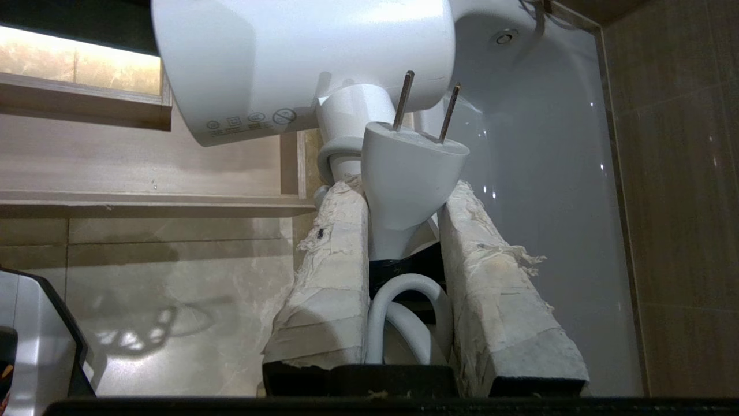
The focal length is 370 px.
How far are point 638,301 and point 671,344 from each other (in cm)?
13.0

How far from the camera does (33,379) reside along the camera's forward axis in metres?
0.64

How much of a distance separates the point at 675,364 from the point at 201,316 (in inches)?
49.56

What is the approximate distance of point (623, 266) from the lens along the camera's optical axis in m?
1.09

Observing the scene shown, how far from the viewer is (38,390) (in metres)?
0.64

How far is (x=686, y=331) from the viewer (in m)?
0.98

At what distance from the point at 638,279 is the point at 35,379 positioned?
1456 millimetres

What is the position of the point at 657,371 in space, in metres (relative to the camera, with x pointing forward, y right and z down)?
(1.021, 0.807, 0.455)

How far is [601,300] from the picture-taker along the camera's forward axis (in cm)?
101.1

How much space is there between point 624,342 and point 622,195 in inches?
17.27

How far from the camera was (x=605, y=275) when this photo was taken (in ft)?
3.40

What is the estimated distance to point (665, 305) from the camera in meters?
1.04

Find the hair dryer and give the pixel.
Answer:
[299, 63]

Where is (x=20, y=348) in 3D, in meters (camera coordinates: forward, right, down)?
(0.636, -0.607, 0.242)

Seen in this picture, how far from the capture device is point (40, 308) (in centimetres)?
66.9
